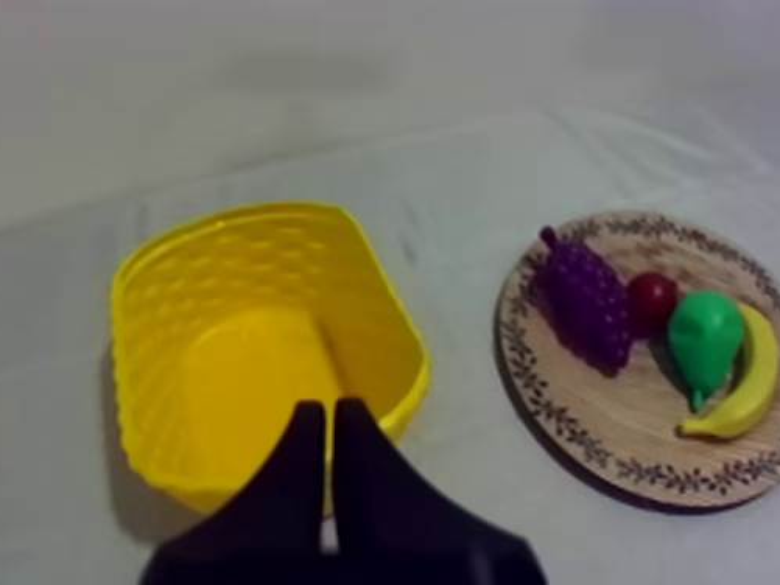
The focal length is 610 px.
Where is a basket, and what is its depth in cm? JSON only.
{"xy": [257, 343], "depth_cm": 52.0}
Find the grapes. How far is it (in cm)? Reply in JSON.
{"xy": [589, 299], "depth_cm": 45.1}
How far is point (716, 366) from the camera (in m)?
0.41
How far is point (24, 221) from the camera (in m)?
0.68
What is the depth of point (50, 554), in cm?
40.2
